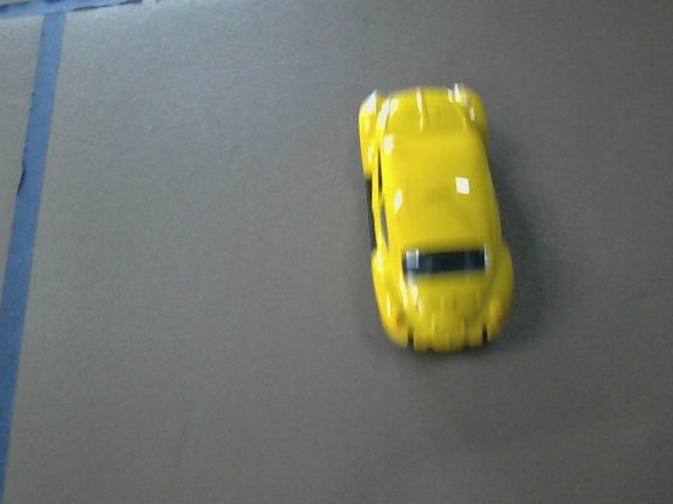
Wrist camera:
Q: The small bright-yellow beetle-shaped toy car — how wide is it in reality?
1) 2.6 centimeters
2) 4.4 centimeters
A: 2)
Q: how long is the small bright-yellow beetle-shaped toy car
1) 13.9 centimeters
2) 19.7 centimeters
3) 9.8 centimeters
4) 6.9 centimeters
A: 3)
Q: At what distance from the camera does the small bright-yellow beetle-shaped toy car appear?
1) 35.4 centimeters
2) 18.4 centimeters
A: 2)
